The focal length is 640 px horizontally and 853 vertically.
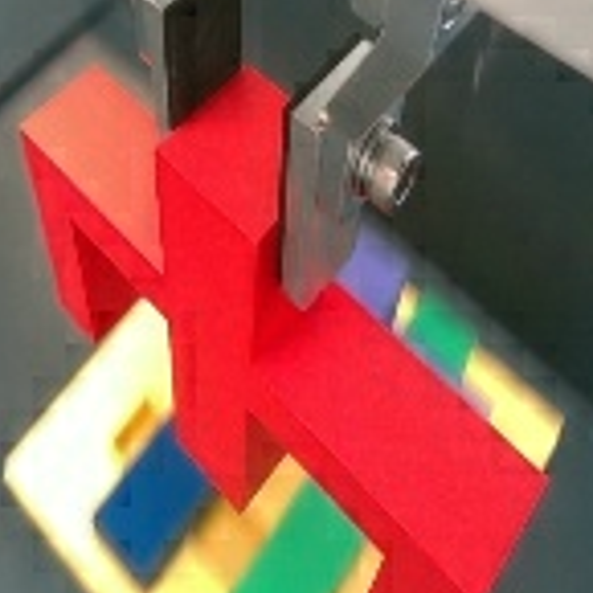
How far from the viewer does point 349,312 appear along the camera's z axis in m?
0.167

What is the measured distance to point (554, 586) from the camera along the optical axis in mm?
406

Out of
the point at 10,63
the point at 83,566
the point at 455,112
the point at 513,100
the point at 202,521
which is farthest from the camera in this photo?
the point at 10,63

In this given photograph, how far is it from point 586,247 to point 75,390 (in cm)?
31.4

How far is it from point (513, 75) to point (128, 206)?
0.286 m

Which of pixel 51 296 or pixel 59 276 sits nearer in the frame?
pixel 59 276

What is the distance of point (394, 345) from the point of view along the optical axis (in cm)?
16.5

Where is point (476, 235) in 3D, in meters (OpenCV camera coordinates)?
(0.124, -0.031, 0.465)

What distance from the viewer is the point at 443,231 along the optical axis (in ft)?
1.593

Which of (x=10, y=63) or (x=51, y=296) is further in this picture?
(x=10, y=63)

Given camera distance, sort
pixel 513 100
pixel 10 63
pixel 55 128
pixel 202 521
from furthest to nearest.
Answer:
1. pixel 10 63
2. pixel 513 100
3. pixel 202 521
4. pixel 55 128

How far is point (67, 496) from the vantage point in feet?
1.099

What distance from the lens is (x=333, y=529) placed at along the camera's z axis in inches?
12.58

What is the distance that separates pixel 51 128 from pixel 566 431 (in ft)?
1.262

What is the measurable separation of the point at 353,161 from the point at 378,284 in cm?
21.1

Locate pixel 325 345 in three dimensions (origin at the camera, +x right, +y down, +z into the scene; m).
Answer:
(0.007, 0.009, 0.162)

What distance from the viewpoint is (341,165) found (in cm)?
11.8

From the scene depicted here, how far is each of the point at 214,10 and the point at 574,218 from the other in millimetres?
323

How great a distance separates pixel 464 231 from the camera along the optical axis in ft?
1.549

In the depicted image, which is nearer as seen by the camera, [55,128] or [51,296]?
[55,128]

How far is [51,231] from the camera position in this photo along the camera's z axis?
207 millimetres

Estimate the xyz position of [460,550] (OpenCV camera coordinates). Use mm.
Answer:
(35, 41, 141)

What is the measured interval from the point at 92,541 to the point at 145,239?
20.2 cm
